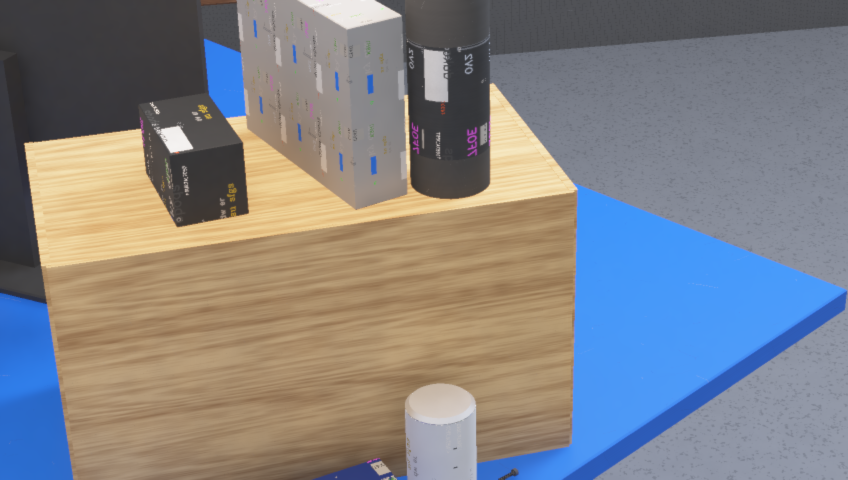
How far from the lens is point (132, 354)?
1.51 metres

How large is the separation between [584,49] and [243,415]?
330.5cm

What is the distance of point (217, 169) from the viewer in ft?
4.93

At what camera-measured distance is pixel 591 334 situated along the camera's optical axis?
6.185 feet

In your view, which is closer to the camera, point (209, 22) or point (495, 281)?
point (495, 281)

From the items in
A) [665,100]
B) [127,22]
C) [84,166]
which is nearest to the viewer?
[84,166]

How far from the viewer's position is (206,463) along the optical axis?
5.214 feet

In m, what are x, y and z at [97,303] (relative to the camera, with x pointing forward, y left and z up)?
(1.482, 0.289, -0.056)

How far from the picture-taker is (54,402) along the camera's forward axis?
5.868 ft

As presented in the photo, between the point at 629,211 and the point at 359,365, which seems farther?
the point at 629,211

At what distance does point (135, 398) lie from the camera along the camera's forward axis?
1.54 meters

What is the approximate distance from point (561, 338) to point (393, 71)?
32.4 cm

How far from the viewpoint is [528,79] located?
4.56 metres

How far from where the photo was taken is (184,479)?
5.220 feet

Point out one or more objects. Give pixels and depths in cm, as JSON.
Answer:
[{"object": "box", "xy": [194, 159], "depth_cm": 149.0}]

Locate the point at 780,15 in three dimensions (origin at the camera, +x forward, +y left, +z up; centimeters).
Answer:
(480.7, -102.4, 64.5)

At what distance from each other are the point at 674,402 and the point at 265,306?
0.48 metres

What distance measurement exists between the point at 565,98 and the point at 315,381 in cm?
294.4
